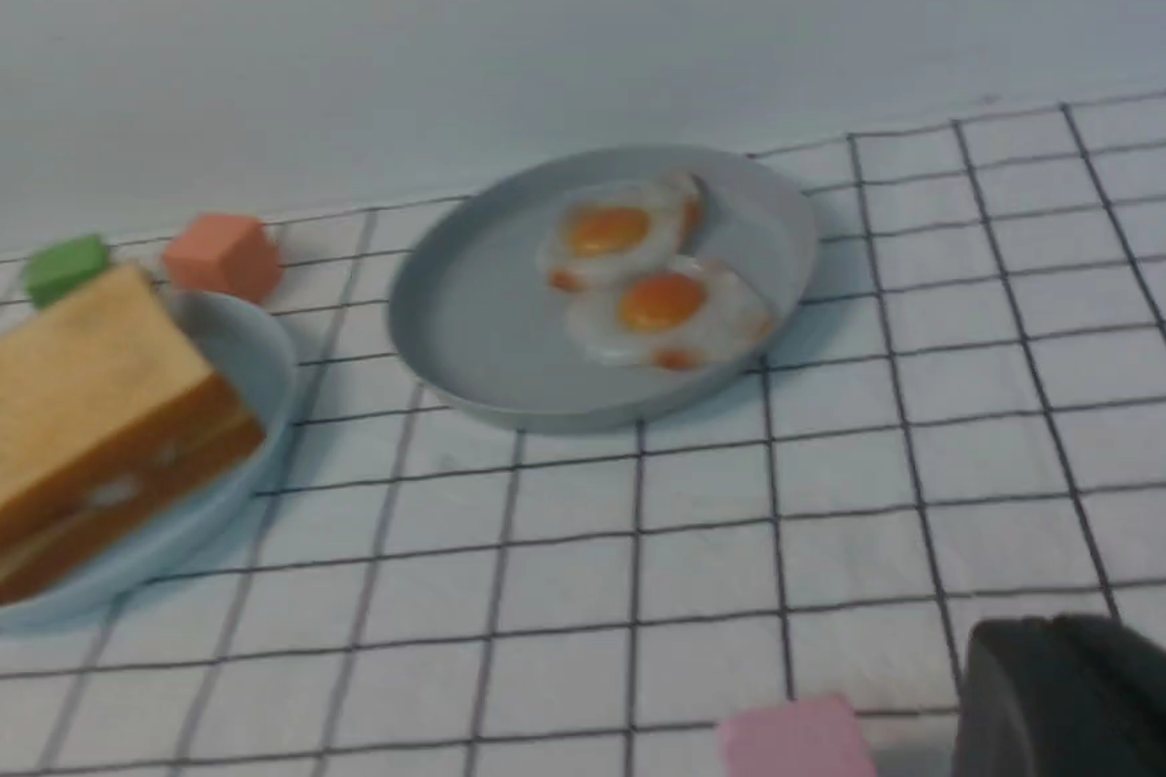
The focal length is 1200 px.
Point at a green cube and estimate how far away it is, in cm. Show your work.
Pixel: (68, 264)
Edges: (25, 290), (102, 242)
Size in pixels = √((102 - 25)² + (290 - 242)²) = 91 px
Physical size ≈ 4.1 cm
Depth = focal length · physical size / size in pixels = 1200 · 4.1 / 91 = 54.1 cm
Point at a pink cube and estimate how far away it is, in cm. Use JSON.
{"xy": [800, 765], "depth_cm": 30.0}
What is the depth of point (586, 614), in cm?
39.9
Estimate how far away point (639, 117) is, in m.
0.597
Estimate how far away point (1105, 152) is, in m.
0.527
